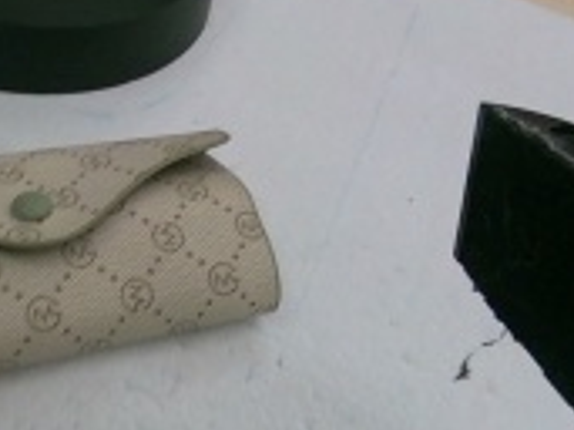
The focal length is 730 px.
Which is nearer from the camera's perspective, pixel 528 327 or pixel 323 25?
pixel 528 327

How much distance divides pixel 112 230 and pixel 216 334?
44 mm

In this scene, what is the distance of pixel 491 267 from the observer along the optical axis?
112mm

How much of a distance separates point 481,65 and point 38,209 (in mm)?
226

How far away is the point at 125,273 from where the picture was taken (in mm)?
182

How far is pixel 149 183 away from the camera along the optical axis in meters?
0.199

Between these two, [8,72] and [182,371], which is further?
[8,72]

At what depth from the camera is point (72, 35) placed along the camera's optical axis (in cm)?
23.4

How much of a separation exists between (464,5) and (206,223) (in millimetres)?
225

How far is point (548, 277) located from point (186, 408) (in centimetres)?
11.4

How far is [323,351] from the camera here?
0.213m

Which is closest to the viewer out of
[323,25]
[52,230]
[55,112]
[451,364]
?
[52,230]

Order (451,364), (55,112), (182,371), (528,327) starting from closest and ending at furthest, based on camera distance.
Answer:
(528,327) → (182,371) → (451,364) → (55,112)

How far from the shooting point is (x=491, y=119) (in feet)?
0.363

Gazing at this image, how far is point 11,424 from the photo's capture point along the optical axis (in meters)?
0.171

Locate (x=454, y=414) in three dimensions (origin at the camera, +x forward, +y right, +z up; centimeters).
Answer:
(21.1, 4.4, -5.4)

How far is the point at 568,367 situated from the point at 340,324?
125 mm

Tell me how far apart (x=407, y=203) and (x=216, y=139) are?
0.082 m

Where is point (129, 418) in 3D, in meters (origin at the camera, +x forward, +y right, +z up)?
(0.182, -0.040, -0.051)

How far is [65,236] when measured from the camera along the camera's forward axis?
0.171 metres

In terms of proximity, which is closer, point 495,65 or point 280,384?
point 280,384

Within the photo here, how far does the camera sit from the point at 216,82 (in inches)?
11.06

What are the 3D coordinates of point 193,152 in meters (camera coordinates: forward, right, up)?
(0.206, -0.027, 0.018)
